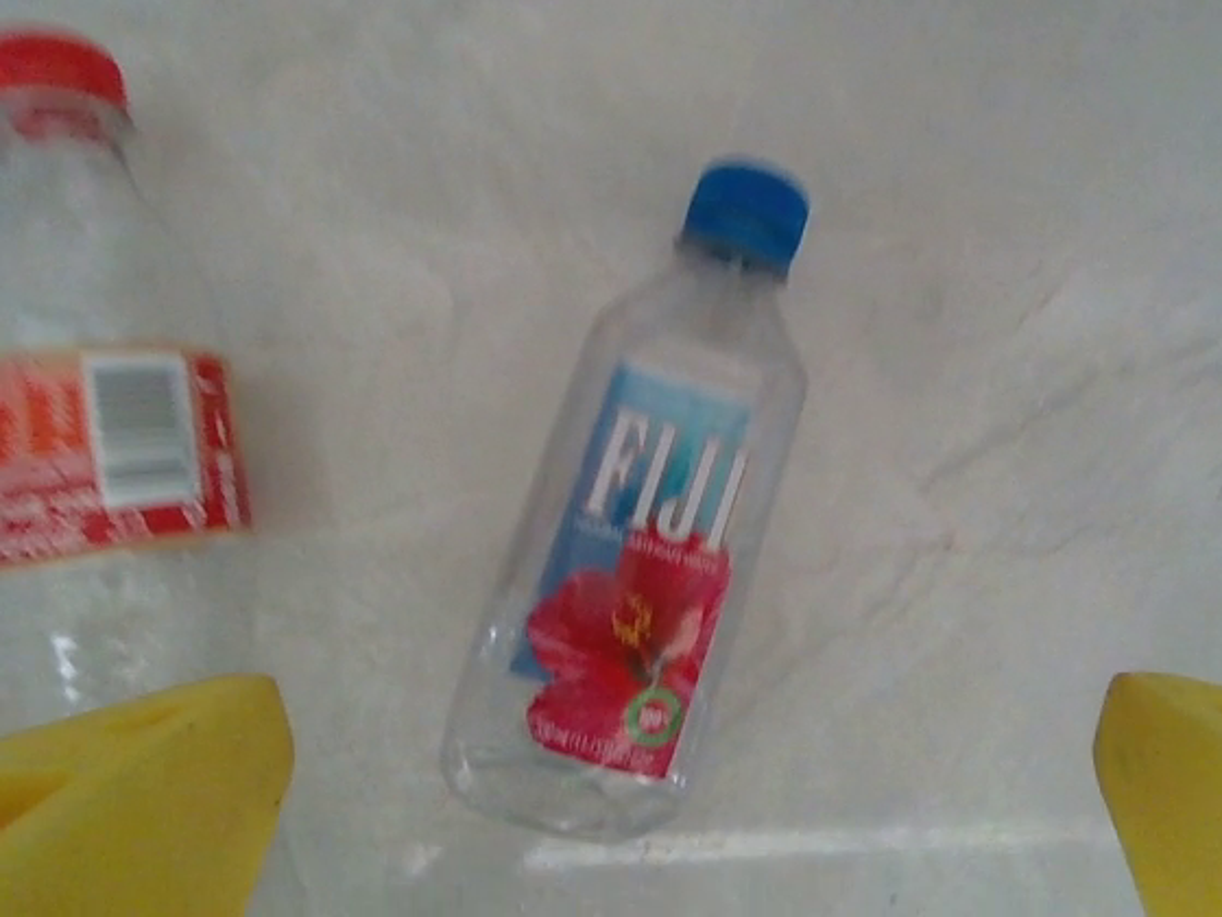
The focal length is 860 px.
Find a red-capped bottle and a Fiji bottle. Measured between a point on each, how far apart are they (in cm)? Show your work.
Red-capped bottle: at (110, 459), depth ≈ 17.8 cm
Fiji bottle: at (633, 568), depth ≈ 18.5 cm
Difference in the image plane ≈ 11.2 cm
Depth difference = 18.5 - 17.8 = 0.7 cm
Total distance = √(difference in the image plane² + depth difference²) = √(11.2² + 0.7²) = 11.2 cm
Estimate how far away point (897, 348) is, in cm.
25.3
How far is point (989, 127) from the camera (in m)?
0.263
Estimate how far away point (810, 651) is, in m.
0.241
